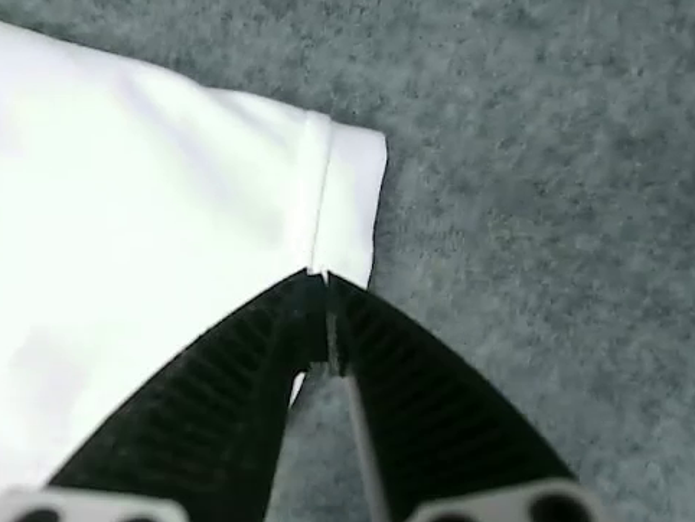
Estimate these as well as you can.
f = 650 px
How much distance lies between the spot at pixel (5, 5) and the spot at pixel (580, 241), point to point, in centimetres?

The distance is about 19.3 centimetres.

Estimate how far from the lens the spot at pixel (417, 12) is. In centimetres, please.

Depth: 19.8 centimetres.

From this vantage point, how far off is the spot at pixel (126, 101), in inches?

Approximately 7.5 inches.

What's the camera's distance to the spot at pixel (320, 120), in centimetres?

About 20.1 centimetres.

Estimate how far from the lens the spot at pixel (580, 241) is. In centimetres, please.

The camera is 22.5 centimetres from the spot at pixel (580, 241).

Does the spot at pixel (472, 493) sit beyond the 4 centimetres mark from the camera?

Yes.

